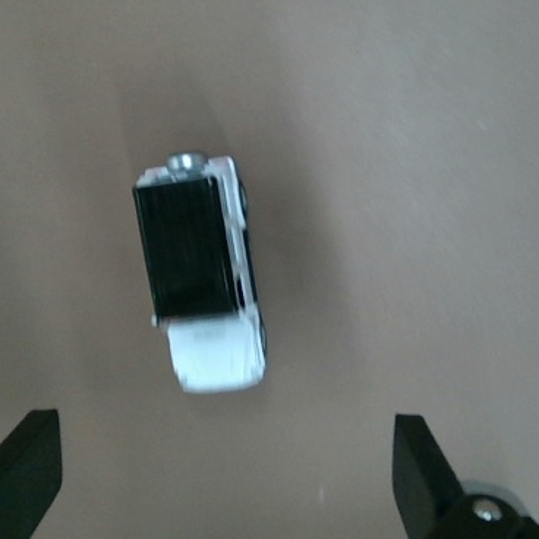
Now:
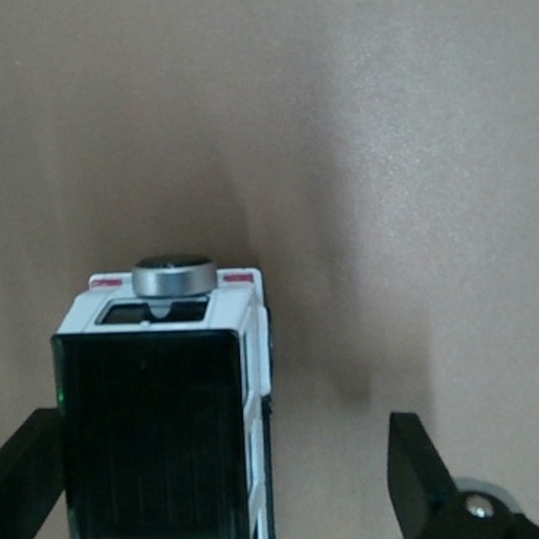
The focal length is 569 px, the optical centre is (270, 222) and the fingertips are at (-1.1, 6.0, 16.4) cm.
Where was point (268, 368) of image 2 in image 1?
[241, 211]
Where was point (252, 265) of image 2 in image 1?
[228, 155]
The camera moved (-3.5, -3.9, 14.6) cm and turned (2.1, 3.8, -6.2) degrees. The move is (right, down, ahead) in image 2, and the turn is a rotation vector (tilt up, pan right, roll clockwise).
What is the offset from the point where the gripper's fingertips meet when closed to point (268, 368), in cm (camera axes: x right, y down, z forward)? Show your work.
Same point in image 1: (241, 211)
Lens distortion: small
Corrected for the turn = (241, 211) rotated by (-2.1, -3.8, 6.2) degrees = (203, 227)
Shift in y = 227 - 368 = -141 px
Pixels from centre = 227 - 222 = 5 px
Depth = (focal length × move down - pixels from centre × move ahead) / shift = (569 × (-3.9) - 5 × 14.6) / (-141) = (-2219.1 - 73) / (-141) = -2292.1 / (-141) = 16.3 cm
Right of the camera = (x - centre x) × depth / focal length = (268 - 270) × 16.3 / 569 = -0.1 cm
Down from the camera = (y - centre y) × depth / focal length = (368 - 222) × 16.3 / 569 = 4.2 cm
Offset = (right, down, depth) - fingertips = (-0.1, 4.2, 16.3) - (-1.1, 6.0, 16.4) = (1.0, -1.8, -0.1) cm
Would the fingertips close on that exact spot? maybe
